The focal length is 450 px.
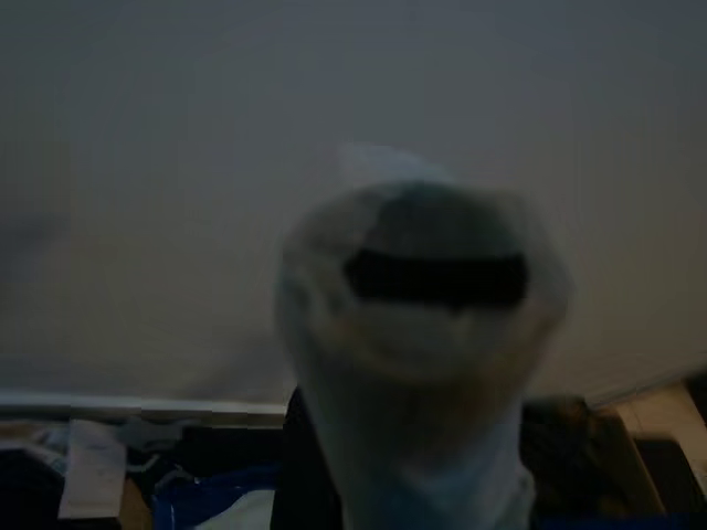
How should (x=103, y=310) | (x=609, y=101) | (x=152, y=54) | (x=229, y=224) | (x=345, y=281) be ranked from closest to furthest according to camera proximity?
(x=345, y=281) → (x=152, y=54) → (x=609, y=101) → (x=229, y=224) → (x=103, y=310)

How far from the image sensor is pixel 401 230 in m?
0.09

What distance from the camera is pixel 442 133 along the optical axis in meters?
0.34

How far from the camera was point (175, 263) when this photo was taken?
17.69 inches

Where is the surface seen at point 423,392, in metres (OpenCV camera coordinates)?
(0.009, 0.018, 0.060)

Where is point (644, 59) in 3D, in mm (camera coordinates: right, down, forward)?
(201, -141, 313)

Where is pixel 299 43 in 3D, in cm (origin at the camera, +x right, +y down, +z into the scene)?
(-3.6, -13.8, 28.4)

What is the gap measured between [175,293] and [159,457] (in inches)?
17.71

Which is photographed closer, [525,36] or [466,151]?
[525,36]

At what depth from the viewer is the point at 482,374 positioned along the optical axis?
6.1cm

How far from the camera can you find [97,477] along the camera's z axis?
706mm

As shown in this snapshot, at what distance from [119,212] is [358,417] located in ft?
1.26

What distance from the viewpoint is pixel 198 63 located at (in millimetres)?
285

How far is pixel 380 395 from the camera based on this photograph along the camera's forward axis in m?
0.06

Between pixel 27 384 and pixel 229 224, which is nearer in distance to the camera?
pixel 229 224

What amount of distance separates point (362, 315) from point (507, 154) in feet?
1.05

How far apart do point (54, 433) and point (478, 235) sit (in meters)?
0.86

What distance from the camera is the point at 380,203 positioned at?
0.10 meters

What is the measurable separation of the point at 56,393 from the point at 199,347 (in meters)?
0.28

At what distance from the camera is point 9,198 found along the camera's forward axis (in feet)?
1.18

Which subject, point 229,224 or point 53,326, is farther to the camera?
point 53,326

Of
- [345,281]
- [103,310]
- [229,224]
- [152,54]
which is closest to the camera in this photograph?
[345,281]

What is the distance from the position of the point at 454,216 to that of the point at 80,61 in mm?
296
